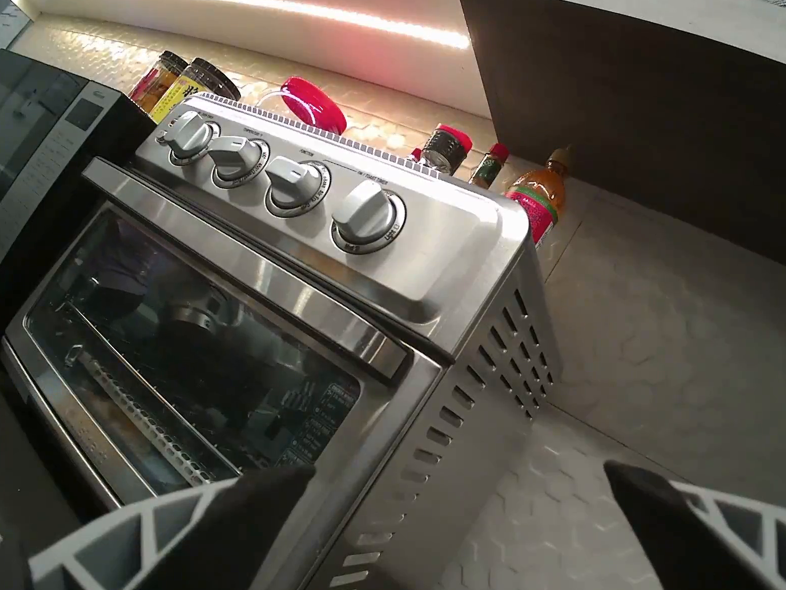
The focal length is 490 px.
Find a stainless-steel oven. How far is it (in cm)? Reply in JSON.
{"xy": [206, 339], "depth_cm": 32.2}
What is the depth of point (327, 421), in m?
0.28
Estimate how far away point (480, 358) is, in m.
0.32
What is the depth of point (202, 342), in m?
0.32
